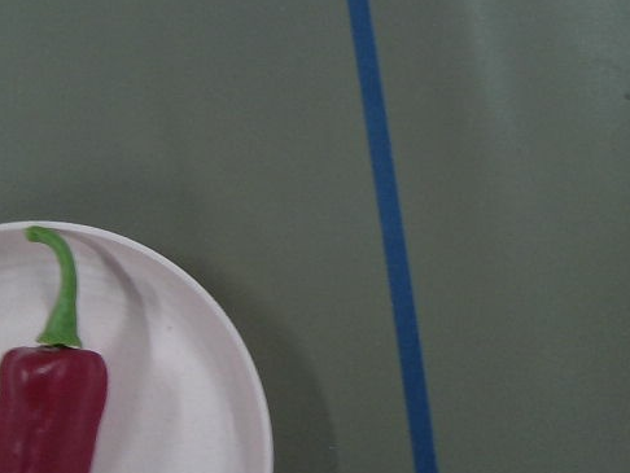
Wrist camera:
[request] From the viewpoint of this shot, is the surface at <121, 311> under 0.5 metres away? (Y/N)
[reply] Y
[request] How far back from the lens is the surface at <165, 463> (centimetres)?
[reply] 25.8 centimetres
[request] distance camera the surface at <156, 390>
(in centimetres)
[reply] 26.2 centimetres
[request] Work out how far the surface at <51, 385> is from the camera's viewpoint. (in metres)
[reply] 0.227 metres
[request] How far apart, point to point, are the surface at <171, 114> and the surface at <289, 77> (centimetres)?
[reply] 5.8 centimetres
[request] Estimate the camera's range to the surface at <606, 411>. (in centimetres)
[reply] 26.9 centimetres
